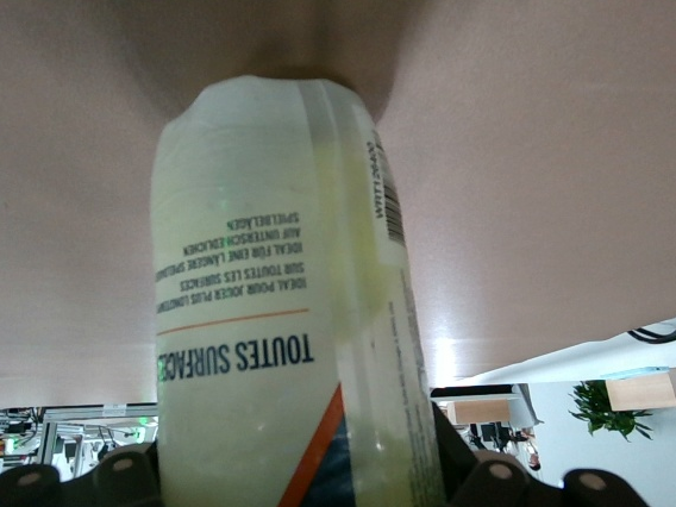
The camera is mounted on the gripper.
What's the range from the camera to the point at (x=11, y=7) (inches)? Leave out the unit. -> 4.3
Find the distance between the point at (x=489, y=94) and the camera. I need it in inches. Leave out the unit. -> 5.7
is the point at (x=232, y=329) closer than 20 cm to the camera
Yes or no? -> yes
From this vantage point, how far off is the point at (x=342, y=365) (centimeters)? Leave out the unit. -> 10.1
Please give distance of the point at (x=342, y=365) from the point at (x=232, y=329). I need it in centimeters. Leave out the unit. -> 2.5
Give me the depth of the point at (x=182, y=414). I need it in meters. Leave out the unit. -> 0.103
